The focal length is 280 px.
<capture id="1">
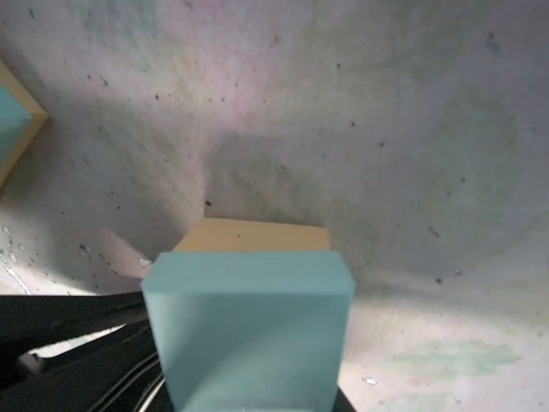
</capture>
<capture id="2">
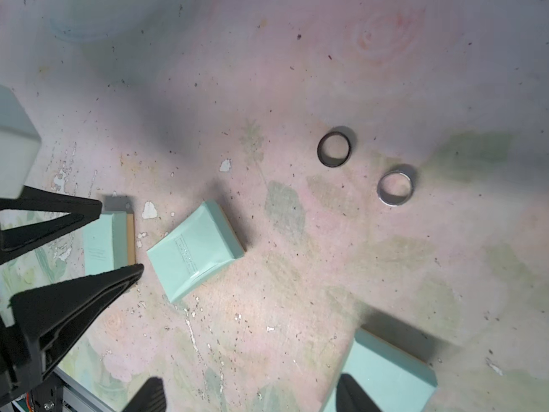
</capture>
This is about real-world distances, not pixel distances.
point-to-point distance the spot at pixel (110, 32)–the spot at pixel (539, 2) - 34.3 centimetres
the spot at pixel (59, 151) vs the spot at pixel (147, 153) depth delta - 5.0 centimetres
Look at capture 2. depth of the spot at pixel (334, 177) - 21.9 centimetres
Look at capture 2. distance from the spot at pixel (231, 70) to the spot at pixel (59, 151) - 25.2 centimetres
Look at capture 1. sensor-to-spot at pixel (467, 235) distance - 9.8 centimetres
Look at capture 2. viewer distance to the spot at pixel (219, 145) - 25.2 centimetres
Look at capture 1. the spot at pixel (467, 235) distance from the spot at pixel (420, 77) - 4.8 centimetres
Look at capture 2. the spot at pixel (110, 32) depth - 29.3 centimetres
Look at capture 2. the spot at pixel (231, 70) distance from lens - 24.5 centimetres
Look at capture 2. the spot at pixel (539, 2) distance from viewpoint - 17.9 centimetres
